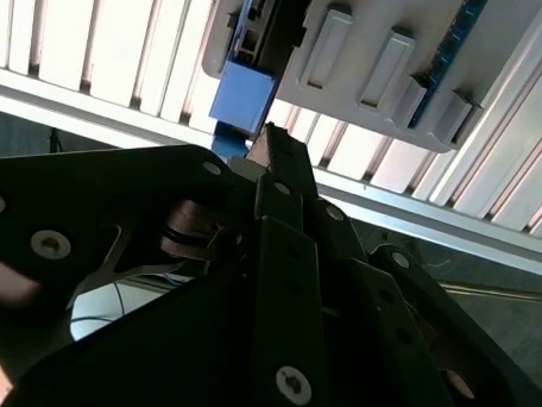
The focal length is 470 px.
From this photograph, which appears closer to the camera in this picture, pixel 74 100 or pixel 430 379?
pixel 430 379

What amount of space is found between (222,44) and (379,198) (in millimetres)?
184

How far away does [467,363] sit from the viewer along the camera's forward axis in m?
0.102

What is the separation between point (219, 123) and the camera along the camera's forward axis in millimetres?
201

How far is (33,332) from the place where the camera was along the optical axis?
2.73 inches

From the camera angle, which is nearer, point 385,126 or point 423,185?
point 385,126

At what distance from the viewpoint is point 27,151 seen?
4.274 ft

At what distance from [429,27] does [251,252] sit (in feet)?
0.936

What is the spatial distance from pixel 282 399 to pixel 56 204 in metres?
0.049

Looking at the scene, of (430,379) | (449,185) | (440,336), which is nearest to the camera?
(430,379)

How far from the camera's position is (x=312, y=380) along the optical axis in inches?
2.67

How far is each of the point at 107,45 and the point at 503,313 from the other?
163.0 cm

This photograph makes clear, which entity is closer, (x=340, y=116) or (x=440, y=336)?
(x=440, y=336)

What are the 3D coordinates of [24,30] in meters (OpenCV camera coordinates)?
(-0.178, -0.125, 0.324)

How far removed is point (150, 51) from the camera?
0.335 m

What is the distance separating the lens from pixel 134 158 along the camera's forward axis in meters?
0.101

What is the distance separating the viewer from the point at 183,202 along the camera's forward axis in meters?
0.105

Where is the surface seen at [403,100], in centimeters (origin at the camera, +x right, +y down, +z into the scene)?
(9.6, -7.5, 34.6)

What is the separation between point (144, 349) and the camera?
0.067 meters

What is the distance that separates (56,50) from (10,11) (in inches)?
1.54

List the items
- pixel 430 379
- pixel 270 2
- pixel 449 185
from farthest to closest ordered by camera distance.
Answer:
pixel 449 185, pixel 270 2, pixel 430 379

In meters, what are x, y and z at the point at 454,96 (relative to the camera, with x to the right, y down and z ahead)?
(0.134, -0.078, 0.348)
